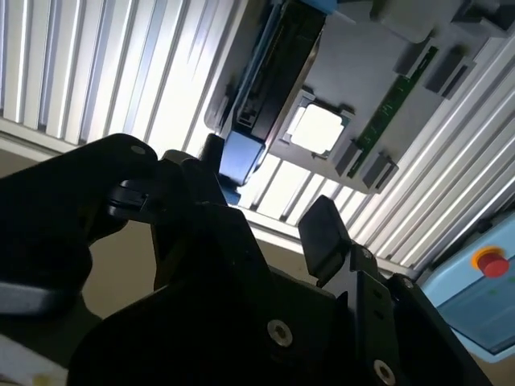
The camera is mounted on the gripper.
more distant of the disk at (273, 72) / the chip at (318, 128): chip
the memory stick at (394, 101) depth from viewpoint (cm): 28.6
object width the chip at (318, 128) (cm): 4.8
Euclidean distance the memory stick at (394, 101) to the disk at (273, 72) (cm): 17.8
